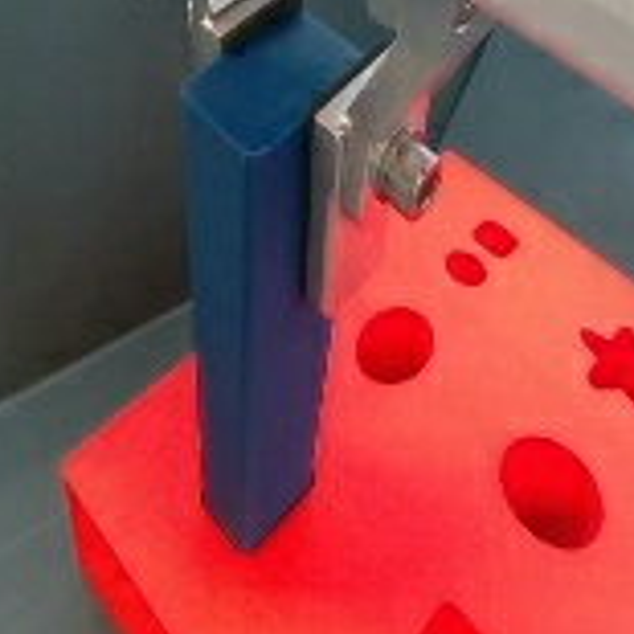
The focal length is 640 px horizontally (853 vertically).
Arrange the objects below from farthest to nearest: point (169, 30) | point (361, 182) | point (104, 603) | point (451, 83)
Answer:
point (451, 83) > point (169, 30) > point (104, 603) > point (361, 182)

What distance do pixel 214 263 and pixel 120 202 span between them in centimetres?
16.6

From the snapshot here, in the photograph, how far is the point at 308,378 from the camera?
0.17m

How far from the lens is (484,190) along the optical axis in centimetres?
32.2

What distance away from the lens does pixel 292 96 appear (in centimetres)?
11.8

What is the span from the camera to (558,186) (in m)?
0.37

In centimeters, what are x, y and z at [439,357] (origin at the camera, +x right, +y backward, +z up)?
(4.7, -25.3, -1.2)

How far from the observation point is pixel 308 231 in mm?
132

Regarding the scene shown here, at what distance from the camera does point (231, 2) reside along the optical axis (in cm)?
12.3

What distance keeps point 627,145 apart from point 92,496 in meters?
0.30

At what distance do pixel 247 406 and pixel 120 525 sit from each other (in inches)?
2.75

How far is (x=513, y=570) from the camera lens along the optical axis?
8.09 inches

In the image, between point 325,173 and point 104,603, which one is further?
point 104,603

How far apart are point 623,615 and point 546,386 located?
71 millimetres

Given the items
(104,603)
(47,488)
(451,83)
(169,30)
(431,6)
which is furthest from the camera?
(451,83)

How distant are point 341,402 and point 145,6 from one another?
0.15m

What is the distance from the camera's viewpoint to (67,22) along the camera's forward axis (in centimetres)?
24.5

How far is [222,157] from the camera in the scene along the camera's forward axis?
11.5 centimetres

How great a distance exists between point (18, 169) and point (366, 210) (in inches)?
7.10

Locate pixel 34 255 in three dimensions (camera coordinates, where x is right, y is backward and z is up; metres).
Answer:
(-0.119, -0.261, 0.020)

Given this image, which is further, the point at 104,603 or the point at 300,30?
the point at 104,603

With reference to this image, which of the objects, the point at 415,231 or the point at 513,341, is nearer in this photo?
the point at 513,341

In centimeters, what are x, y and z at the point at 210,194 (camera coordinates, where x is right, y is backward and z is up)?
(-2.0, -12.2, 1.8)
